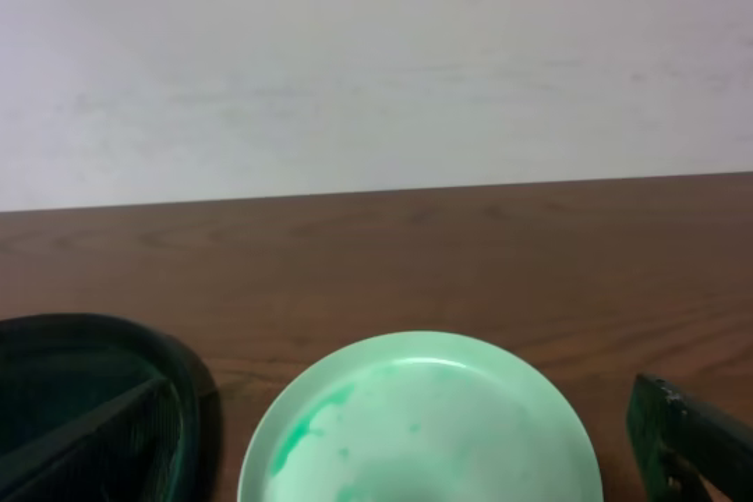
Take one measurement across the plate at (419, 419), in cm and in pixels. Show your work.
Physical size ≈ 18.0 cm
Edges: (264, 416), (576, 416)
Apparent size = 576 - 264 = 312 px
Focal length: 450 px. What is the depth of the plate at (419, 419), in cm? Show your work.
Distance from the camera = focal length × physical size / apparent size = 450 × 18.0 / 312 = 26.0 cm
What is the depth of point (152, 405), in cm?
8.6
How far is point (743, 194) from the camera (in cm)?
54.5
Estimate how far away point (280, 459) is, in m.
0.262
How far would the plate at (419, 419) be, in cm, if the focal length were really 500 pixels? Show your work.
Distance from the camera = focal length × physical size / apparent size = 500 × 18.0 / 312 = 28.8 cm
